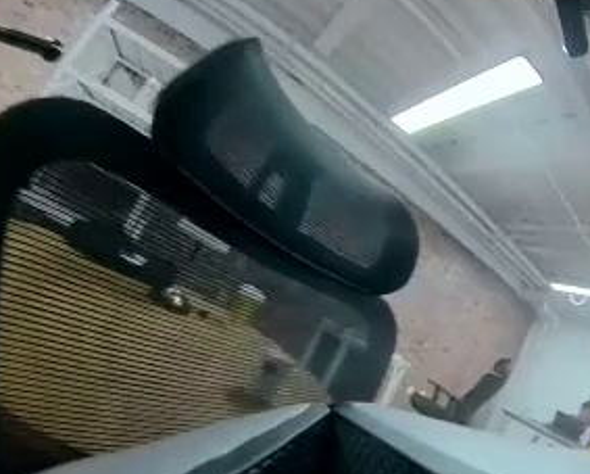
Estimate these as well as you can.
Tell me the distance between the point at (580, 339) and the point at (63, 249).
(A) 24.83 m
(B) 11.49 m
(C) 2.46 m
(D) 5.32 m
D
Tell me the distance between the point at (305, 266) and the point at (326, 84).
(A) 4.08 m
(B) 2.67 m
B
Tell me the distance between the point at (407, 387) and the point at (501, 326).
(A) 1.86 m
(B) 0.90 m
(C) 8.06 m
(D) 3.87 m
A
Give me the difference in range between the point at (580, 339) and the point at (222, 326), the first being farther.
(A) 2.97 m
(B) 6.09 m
A
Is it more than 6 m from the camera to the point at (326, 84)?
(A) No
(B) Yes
A
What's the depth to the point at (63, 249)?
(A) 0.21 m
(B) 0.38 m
A
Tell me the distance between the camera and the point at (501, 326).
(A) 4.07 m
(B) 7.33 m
A
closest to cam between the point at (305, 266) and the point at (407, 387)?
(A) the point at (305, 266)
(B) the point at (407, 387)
A
